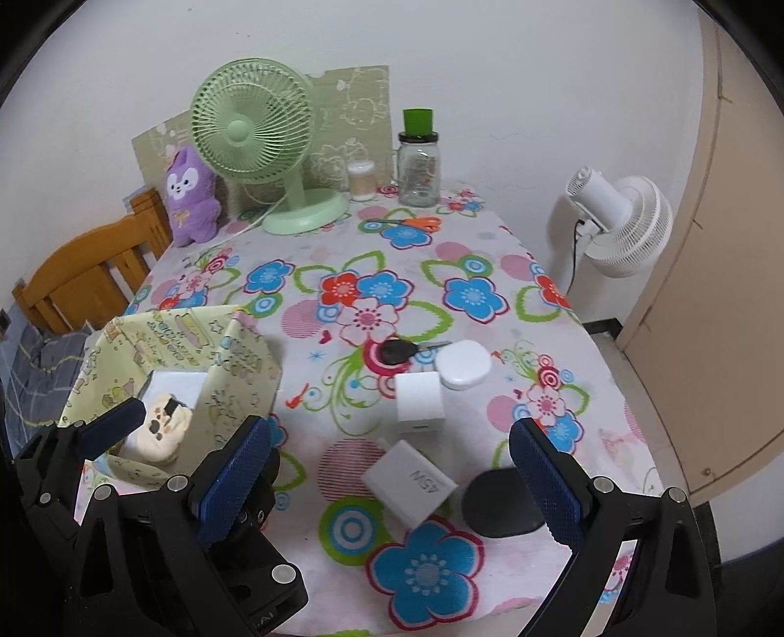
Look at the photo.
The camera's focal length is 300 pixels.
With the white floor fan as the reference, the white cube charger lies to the left in the picture.
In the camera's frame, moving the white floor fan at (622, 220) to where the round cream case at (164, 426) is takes 0.77m left, 0.36m down and 0.27m back.
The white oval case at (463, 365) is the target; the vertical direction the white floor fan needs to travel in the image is down.
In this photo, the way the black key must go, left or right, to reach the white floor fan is right.
